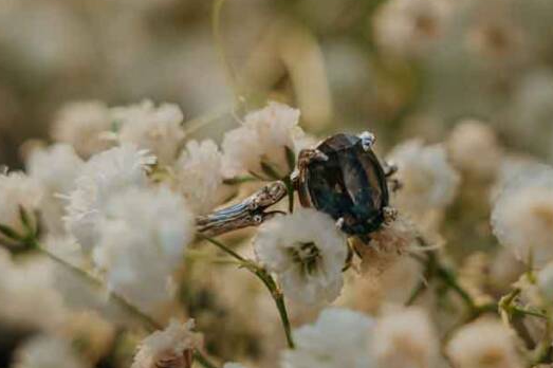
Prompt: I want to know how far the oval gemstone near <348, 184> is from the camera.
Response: Measured from the camera, the oval gemstone near <348, 184> is 11.0 cm away.

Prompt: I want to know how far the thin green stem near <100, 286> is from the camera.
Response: Measured from the camera, the thin green stem near <100, 286> is 12.7 cm away.

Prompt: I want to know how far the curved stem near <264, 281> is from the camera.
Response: Measured from the camera, the curved stem near <264, 281> is 11.2 cm away.

